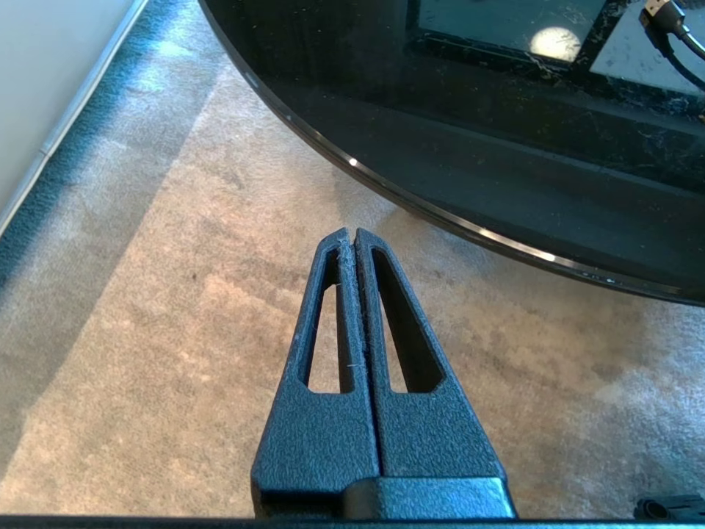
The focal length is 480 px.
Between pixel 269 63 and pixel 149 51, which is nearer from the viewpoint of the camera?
pixel 269 63

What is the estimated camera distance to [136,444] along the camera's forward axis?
65.6 centimetres

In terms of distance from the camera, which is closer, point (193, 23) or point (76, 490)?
point (76, 490)

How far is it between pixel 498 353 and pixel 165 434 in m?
0.505

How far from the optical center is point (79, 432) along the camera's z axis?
0.666 m

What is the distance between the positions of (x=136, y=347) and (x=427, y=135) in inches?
23.32

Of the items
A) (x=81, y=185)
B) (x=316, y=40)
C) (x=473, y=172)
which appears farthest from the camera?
(x=81, y=185)

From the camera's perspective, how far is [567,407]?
2.231ft

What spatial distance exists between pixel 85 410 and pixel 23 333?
0.180 meters

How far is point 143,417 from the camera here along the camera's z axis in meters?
0.669

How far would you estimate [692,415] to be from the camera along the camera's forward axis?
668 mm

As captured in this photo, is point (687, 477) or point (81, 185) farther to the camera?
point (81, 185)

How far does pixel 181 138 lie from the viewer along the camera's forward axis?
0.841m

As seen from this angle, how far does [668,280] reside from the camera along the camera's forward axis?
28.2cm

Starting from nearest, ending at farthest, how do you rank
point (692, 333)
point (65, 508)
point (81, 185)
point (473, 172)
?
point (473, 172) < point (65, 508) < point (692, 333) < point (81, 185)

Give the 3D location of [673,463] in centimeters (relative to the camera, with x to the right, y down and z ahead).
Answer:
(42.3, 26.4, 64.4)

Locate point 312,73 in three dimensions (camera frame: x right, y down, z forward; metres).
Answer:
(-0.030, -0.138, 0.338)

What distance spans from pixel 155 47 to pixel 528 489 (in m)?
1.022

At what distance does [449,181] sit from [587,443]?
536 mm

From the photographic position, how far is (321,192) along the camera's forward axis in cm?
78.9

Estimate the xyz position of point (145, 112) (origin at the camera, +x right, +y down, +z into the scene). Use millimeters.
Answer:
(-398, -294, 866)

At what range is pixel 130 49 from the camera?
0.918 meters

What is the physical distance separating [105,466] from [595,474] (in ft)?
2.271
